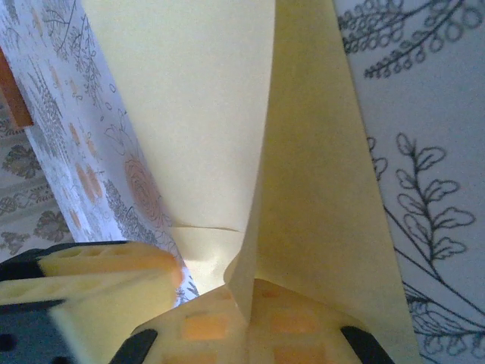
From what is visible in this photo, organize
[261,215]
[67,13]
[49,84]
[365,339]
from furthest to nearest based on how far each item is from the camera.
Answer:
1. [49,84]
2. [67,13]
3. [261,215]
4. [365,339]

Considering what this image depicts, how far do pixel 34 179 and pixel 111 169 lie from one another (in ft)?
1.74

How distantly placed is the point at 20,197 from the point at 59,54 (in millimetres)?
526

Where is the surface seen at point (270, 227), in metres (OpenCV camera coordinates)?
(0.007, 0.013, 0.082)

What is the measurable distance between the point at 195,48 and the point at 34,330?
9.6cm

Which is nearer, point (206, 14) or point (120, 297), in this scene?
point (206, 14)

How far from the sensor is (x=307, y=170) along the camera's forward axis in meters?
0.07

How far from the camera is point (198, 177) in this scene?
0.10 metres

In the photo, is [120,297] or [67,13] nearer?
[120,297]

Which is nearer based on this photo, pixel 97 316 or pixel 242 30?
pixel 242 30

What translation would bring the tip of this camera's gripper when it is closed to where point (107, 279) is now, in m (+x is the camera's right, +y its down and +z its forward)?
(-0.051, 0.000, 0.014)

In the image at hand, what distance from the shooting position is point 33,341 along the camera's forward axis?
0.09 meters

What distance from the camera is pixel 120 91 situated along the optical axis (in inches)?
5.09

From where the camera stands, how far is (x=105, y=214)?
0.25m

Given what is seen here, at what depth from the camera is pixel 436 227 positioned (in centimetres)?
4.9

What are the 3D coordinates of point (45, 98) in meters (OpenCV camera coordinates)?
(-0.184, -0.077, 0.270)

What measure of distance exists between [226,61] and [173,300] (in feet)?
0.30

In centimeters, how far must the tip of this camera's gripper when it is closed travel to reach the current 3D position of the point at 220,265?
2.5

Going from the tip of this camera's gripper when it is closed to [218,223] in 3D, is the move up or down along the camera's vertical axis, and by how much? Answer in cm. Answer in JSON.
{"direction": "up", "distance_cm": 2.1}

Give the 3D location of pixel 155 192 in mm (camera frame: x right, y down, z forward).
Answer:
(-42, 5, 141)

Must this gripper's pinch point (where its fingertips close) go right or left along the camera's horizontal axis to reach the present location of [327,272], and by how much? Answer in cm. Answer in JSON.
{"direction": "right", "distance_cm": 1.9}

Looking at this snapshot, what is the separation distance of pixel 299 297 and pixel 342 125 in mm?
46

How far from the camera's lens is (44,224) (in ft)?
1.97

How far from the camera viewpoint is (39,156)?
49.8 centimetres

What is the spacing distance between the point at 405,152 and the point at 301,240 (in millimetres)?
35

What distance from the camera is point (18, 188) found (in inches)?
22.70

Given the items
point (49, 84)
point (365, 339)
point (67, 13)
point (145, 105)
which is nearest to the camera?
point (365, 339)
